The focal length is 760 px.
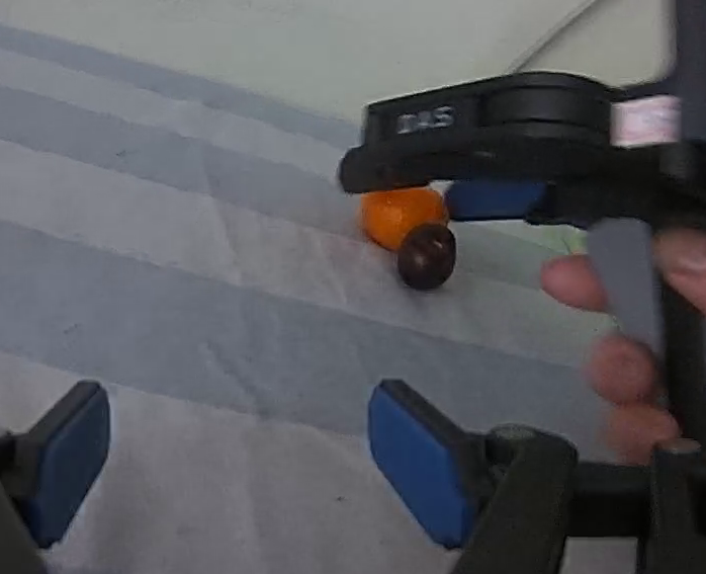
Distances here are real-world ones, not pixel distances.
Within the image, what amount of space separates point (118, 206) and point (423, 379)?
12.5 cm

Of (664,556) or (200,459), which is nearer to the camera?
(664,556)

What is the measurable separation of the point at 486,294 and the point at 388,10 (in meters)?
0.23

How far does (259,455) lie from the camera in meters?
0.19

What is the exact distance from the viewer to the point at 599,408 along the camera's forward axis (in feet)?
0.94

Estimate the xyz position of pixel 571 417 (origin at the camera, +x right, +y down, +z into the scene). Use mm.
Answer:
(82, 49, 271)

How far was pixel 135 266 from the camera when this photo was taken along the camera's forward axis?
238 millimetres

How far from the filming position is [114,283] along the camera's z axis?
227 mm

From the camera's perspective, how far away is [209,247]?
269mm

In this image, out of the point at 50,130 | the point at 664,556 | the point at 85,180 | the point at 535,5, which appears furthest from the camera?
the point at 535,5

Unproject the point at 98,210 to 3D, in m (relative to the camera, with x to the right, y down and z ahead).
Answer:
(-0.090, -0.027, 0.258)

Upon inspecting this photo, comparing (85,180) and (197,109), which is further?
(197,109)

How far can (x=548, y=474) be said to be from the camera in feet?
0.30

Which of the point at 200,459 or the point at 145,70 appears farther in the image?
the point at 145,70

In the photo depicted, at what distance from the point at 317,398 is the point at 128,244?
8.4 cm

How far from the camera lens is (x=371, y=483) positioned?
0.663 ft

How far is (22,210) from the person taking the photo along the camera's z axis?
0.24m

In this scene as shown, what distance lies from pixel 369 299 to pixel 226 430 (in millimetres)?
101

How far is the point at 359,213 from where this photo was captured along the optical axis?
13.69 inches

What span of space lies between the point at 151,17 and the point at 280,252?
230 mm

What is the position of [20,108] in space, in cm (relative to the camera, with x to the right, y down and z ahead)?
(-14.4, -7.7, 30.1)

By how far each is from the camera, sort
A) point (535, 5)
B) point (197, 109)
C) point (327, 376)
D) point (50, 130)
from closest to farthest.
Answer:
point (327, 376) → point (50, 130) → point (197, 109) → point (535, 5)

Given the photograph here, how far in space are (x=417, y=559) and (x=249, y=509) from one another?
4.5 centimetres
